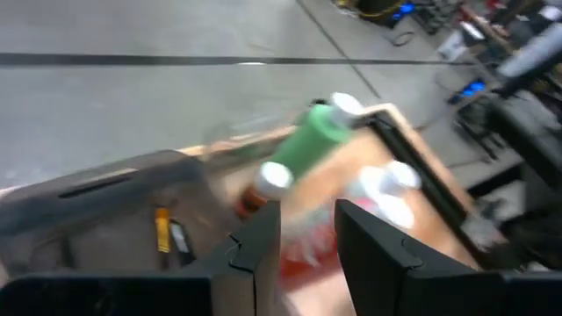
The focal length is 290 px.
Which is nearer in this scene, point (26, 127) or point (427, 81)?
point (26, 127)

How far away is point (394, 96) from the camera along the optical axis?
109.40 inches

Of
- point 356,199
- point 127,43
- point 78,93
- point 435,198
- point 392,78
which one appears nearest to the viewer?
point 356,199

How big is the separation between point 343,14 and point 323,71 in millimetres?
1458

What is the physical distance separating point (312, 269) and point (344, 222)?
0.635ft

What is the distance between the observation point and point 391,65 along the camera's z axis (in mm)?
3211

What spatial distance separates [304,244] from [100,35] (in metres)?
1.715

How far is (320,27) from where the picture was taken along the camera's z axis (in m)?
2.859

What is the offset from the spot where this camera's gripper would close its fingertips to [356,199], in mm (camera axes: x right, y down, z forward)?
(52, 14, 136)

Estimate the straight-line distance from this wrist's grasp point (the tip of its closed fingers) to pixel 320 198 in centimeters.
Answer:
30.6

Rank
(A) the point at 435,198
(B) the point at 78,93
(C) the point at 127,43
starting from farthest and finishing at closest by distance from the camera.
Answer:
(C) the point at 127,43, (B) the point at 78,93, (A) the point at 435,198

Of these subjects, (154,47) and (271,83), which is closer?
(154,47)

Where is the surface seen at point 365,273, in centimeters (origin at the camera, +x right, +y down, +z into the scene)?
(2.3, 3.1, 7.8)

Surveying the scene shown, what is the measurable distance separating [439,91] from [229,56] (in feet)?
9.252

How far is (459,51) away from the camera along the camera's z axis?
421.9 centimetres

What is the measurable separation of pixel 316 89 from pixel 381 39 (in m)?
1.943

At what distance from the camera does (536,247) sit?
0.466 metres

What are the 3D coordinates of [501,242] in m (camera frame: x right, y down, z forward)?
(0.402, 0.151, 0.517)

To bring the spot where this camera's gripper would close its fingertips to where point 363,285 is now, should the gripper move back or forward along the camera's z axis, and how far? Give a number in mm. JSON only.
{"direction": "back", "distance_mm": 30}

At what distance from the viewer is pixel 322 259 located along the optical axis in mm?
255

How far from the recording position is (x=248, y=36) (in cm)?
214.5

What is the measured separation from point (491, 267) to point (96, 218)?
0.631 meters

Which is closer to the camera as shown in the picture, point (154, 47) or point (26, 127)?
point (26, 127)

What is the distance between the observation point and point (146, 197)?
0.281 meters

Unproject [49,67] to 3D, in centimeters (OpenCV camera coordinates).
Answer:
(-103.2, -41.4, 124.0)

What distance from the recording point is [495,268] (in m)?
0.517

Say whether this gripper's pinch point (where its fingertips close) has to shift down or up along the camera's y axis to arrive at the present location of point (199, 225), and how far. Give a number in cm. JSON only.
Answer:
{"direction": "down", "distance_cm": 4.8}
